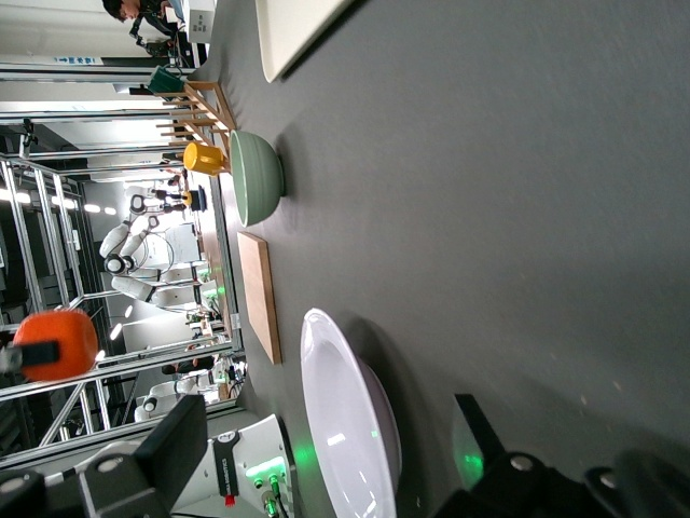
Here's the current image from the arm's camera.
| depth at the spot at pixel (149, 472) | 11.1 cm |
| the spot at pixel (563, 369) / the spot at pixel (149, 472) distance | 15.1 cm |
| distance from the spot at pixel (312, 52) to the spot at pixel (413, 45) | 18.8 cm |
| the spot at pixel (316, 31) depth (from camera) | 34.5 cm |
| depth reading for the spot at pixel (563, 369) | 16.7 cm |
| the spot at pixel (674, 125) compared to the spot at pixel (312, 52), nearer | the spot at pixel (674, 125) |
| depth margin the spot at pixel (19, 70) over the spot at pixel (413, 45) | 97.2 cm |
